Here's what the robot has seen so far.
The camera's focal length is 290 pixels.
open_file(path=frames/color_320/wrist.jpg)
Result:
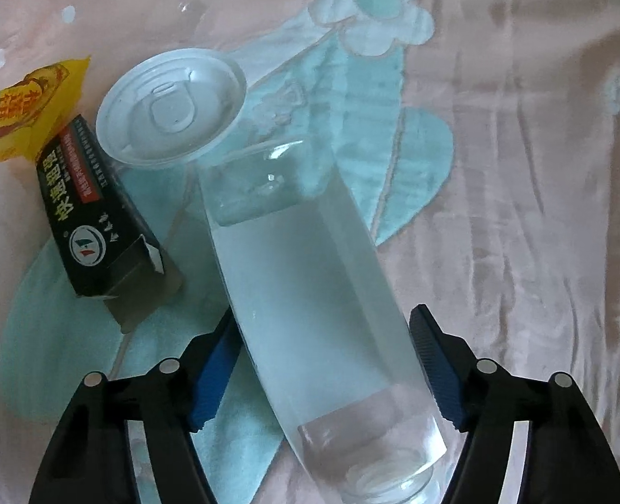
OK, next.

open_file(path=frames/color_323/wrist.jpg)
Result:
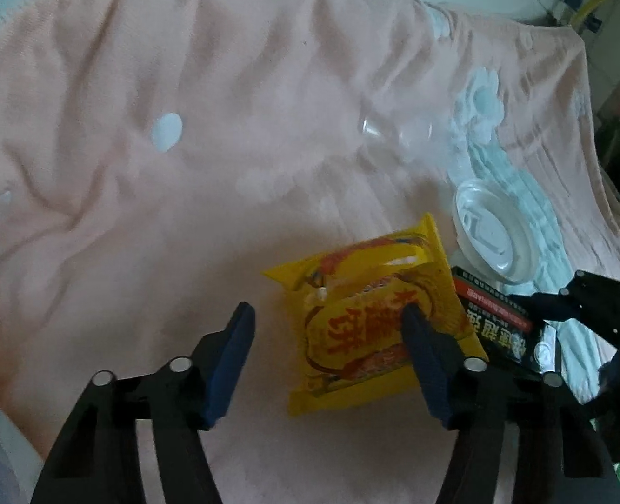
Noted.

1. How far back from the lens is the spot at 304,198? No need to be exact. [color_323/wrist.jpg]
18cm
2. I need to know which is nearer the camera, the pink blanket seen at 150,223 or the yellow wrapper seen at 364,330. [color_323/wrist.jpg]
the yellow wrapper
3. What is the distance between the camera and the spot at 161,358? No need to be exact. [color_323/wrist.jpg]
12cm
